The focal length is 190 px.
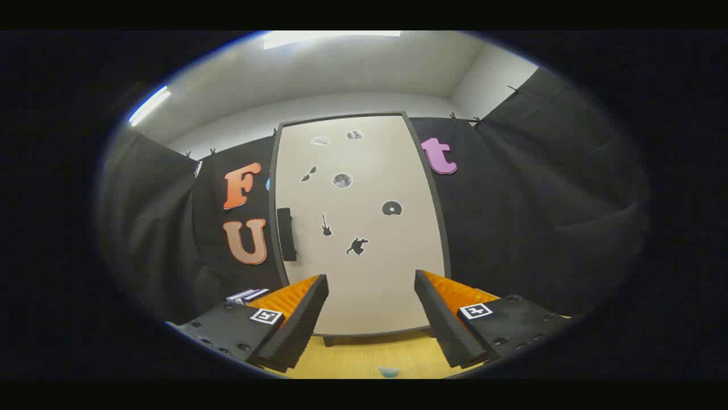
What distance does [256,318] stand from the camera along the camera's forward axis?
0.214 ft

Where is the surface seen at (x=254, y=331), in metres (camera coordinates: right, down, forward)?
(-0.051, 0.061, 0.054)

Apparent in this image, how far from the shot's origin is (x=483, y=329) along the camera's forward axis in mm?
53

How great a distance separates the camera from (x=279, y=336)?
0.059 meters

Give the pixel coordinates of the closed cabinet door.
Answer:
[364,228]

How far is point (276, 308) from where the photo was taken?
0.276ft

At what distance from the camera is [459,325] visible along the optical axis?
0.065 metres

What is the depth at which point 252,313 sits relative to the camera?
6.8 centimetres

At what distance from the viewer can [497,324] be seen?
5.3 cm

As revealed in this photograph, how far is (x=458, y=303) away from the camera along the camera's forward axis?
0.086 meters
